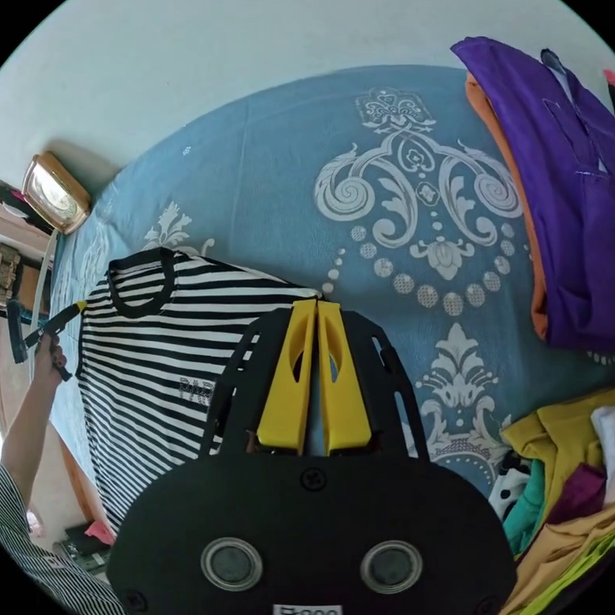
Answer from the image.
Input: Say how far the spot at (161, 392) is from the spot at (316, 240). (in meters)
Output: About 0.302 meters.
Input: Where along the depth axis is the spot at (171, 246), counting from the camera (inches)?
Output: Depth: 12.7 inches.
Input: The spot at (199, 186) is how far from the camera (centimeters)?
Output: It's 32.7 centimeters away.
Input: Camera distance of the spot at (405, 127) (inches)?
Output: Close to 8.9 inches.
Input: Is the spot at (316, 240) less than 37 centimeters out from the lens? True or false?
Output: true
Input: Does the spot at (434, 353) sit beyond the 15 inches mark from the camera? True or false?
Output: false
